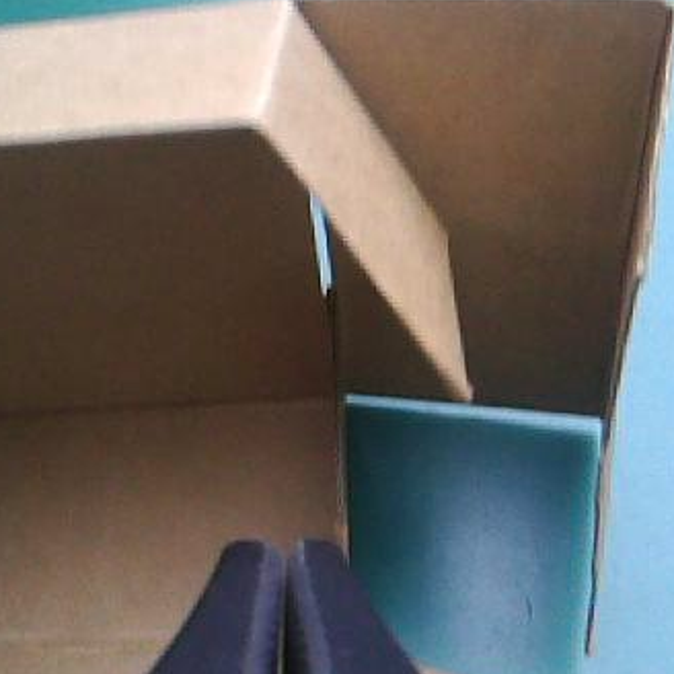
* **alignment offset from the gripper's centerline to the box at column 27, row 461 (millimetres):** 100 to the left, 116 down
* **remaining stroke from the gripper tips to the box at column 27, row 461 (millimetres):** 265
